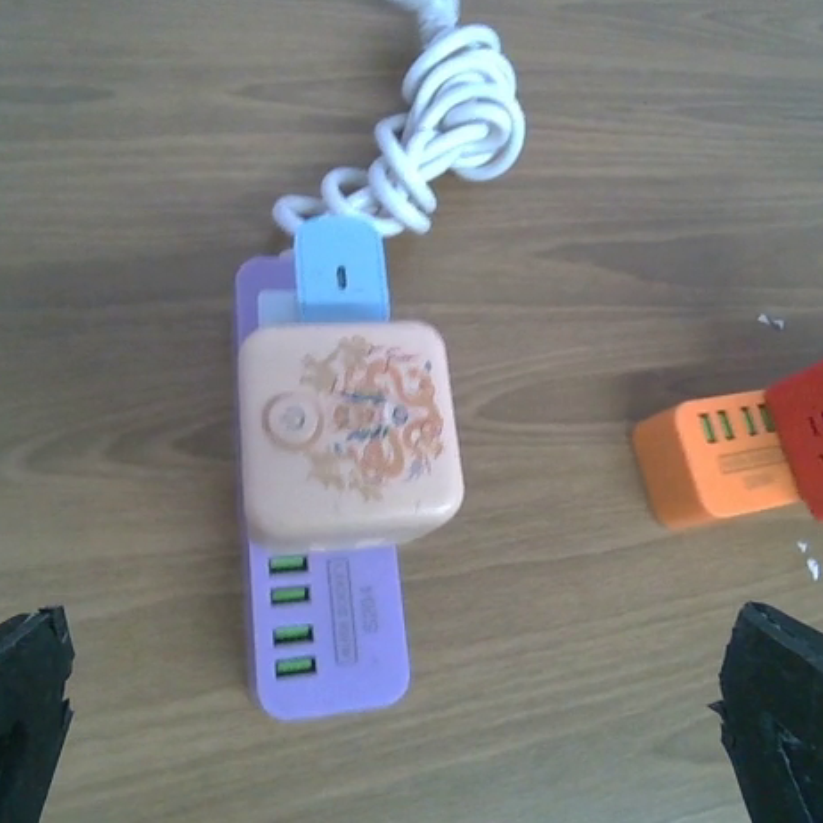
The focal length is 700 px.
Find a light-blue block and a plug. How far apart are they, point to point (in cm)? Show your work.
Light-blue block: at (341, 260), depth ≈ 21.5 cm
Plug: at (708, 453), depth ≈ 27.9 cm
Offset across the image ≈ 15.6 cm
Depth offset = 27.9 - 21.5 = 6.4 cm
Total distance = sqrt(offset across the image^2 + depth offset^2) = sqrt(15.6^2 + 6.4^2) = 16.9 cm
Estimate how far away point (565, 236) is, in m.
0.338
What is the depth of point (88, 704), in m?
0.223
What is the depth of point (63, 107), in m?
0.292
